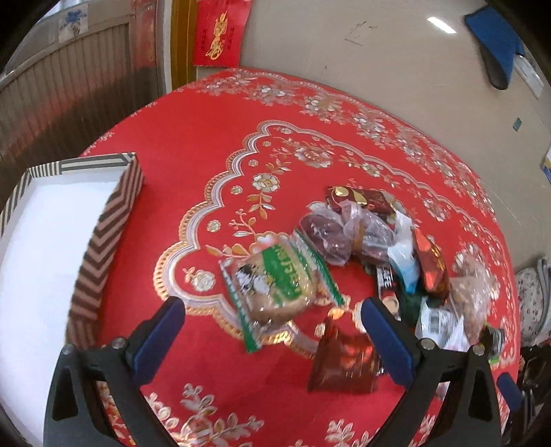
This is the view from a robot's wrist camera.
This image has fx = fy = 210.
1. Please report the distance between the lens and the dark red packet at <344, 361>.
9.7 cm
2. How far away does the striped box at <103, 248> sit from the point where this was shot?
12.0 cm
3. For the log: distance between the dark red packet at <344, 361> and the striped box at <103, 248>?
17.7 cm
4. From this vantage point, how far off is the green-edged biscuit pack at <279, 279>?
13.1 cm
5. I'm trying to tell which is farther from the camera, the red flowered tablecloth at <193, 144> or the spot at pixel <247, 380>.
The red flowered tablecloth at <193, 144>
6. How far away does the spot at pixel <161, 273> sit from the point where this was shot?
14.1 cm
